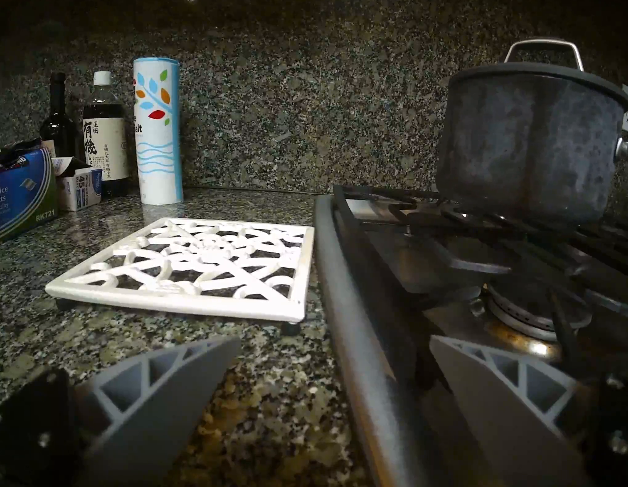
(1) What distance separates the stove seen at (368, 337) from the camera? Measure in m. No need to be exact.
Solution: The stove seen at (368, 337) sits about 0.16 meters away.
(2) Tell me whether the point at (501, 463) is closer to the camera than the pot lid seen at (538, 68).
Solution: Yes
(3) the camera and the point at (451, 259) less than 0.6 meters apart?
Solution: Yes
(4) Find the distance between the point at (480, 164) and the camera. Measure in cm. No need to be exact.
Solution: Estimated at 21 centimeters.
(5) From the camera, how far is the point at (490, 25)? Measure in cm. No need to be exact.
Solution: It's 50 centimeters away.
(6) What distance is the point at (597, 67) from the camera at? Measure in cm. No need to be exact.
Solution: The camera is 51 centimeters from the point at (597, 67).
